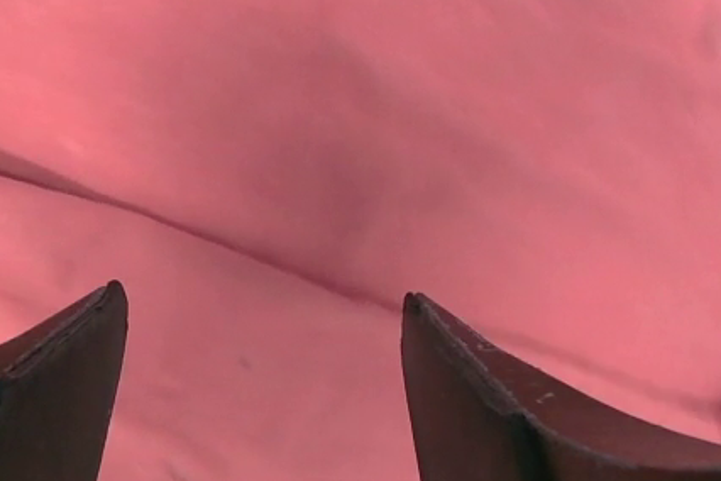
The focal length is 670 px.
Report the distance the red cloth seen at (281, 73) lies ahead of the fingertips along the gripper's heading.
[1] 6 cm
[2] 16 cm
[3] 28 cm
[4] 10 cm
4
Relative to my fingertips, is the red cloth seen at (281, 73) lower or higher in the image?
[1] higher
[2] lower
1
